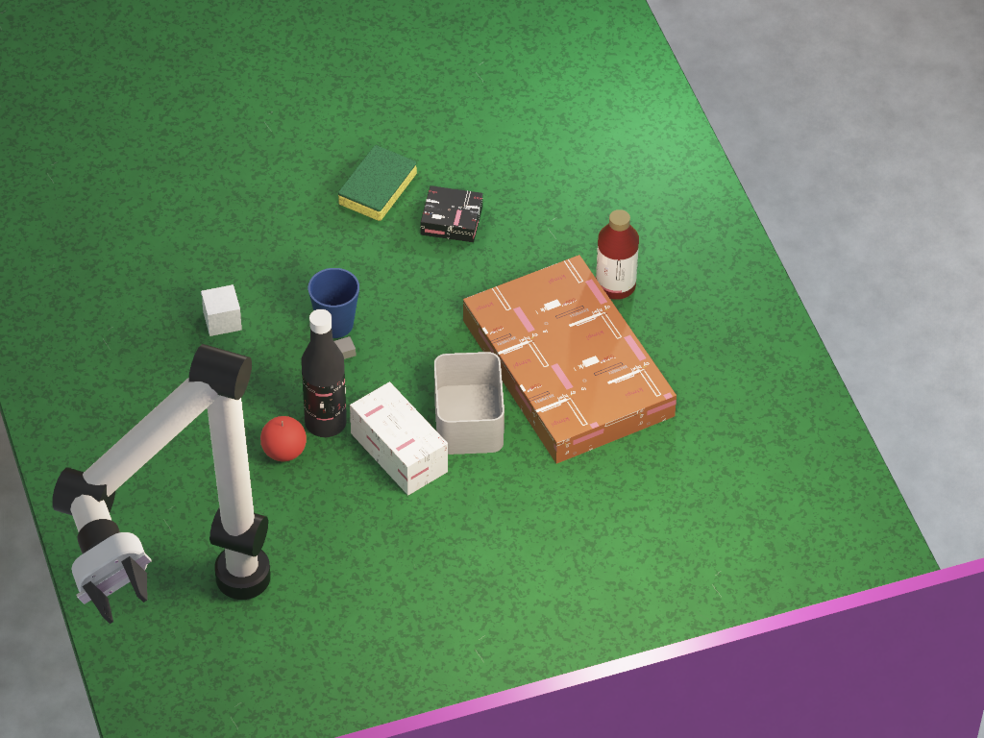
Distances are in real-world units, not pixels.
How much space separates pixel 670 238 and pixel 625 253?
174mm

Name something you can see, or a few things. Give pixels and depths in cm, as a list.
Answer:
- cup (335, 297): 475.0 cm
- bottle (323, 380): 452.3 cm

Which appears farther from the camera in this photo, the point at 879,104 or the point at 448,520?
the point at 879,104

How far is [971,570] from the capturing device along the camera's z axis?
4.21 metres

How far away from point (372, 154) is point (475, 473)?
0.61 m

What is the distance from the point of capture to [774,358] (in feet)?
15.49

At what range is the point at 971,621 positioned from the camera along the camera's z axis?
4.29 metres

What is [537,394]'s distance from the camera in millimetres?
4613

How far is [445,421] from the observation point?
4551mm

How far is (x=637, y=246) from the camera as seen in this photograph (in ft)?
15.51

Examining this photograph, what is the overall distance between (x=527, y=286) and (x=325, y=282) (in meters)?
0.29

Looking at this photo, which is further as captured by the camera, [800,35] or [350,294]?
[800,35]

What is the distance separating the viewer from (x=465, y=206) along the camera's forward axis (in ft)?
15.96

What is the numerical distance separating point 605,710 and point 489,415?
2.066 feet

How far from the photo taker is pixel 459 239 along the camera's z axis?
485.9cm

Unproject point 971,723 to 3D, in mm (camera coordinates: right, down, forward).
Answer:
(667, 493, 4509)

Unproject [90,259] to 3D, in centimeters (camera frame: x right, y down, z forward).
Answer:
(-59.8, -16.3, 483.1)

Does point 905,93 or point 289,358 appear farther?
point 905,93
